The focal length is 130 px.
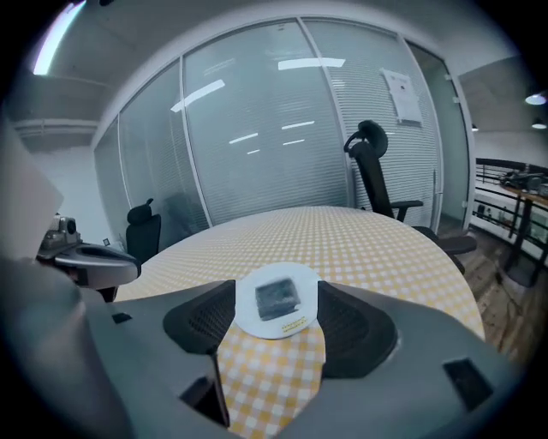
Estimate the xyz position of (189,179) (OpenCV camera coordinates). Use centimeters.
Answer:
(-68.1, -31.3, 90.1)

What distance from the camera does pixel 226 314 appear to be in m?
0.074

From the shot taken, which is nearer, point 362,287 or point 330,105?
point 362,287

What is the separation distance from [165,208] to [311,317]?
4.589 feet

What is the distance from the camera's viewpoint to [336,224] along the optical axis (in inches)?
15.93

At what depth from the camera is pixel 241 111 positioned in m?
0.715

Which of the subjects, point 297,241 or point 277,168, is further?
point 277,168

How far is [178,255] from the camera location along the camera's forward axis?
0.444 meters

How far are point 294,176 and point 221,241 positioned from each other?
0.610 meters

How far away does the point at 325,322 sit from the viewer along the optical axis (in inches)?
2.91

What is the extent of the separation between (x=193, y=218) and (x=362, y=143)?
1.211 metres

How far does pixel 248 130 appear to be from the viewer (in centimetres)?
75.7

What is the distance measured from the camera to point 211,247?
0.454 meters

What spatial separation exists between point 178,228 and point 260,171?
93.8 cm

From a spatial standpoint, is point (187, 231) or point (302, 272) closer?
point (302, 272)

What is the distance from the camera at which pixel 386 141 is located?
0.342 metres

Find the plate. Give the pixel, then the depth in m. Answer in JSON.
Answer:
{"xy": [295, 321], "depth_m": 0.138}

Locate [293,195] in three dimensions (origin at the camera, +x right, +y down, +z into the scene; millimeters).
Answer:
(123, -162, 868)
